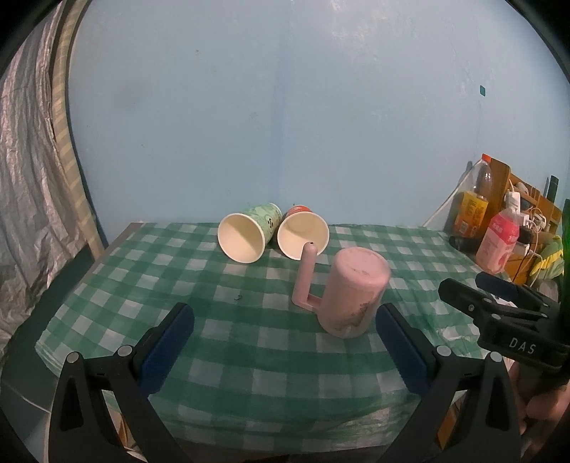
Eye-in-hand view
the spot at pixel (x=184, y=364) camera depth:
19.7 centimetres
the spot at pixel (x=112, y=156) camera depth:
37.8 centimetres
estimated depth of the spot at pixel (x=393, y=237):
48.6 centimetres
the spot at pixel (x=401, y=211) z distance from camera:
50.8 centimetres
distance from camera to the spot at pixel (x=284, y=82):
34.5 centimetres
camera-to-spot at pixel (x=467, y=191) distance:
44.8 centimetres
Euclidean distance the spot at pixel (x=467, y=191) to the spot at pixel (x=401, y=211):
23.6 centimetres
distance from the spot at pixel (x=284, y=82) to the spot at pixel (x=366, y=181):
28.2 centimetres
